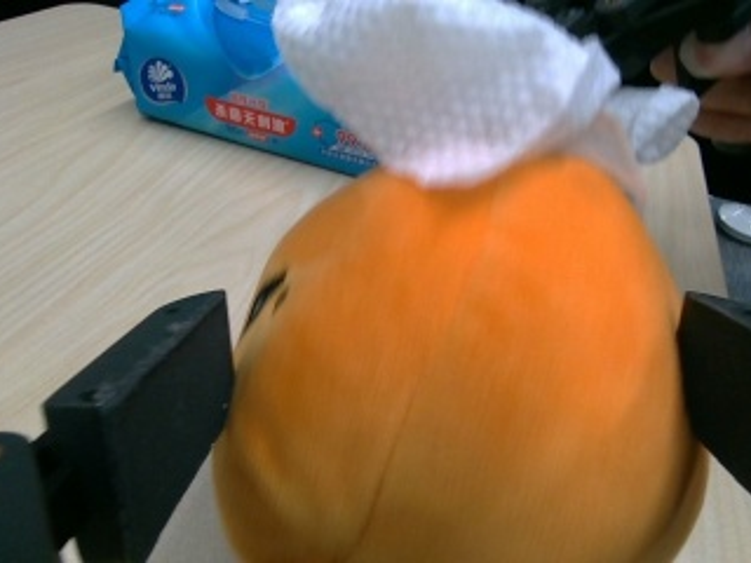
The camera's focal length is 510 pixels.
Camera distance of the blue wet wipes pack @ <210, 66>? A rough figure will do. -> 12 inches
